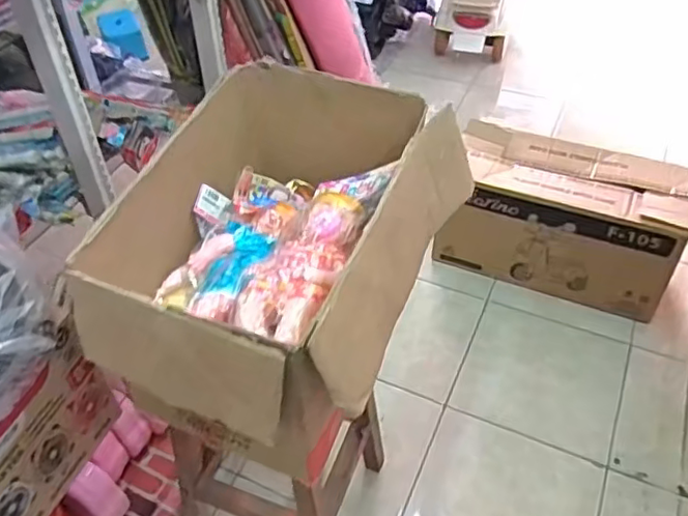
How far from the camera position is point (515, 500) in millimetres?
1464

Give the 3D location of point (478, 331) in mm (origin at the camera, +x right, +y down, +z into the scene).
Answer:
(370, 202, 1773)

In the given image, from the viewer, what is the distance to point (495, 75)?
9.037 feet

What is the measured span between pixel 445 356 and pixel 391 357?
0.469 feet

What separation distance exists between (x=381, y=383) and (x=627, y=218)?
29.09 inches

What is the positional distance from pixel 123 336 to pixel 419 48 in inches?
95.12

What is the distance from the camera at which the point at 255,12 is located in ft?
4.844

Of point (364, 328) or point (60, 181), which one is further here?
point (60, 181)

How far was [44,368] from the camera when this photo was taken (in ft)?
2.696

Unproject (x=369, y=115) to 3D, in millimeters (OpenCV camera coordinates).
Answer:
(38, -218, 971)

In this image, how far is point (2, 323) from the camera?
718 millimetres

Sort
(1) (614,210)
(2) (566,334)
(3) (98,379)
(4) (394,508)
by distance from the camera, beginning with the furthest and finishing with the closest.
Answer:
(2) (566,334) > (1) (614,210) > (4) (394,508) > (3) (98,379)

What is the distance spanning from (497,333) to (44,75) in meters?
1.289

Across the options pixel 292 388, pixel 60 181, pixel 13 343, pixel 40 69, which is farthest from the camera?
pixel 60 181

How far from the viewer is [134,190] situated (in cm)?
75.7

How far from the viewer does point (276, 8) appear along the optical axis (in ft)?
4.847

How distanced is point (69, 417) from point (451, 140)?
2.260 feet

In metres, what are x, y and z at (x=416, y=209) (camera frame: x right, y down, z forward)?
(0.089, -0.060, 0.788)

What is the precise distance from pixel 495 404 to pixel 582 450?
0.722 ft

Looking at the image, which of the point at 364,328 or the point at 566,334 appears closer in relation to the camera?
the point at 364,328

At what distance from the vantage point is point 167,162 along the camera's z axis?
80.5 centimetres

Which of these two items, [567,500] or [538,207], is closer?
[567,500]

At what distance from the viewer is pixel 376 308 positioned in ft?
2.361
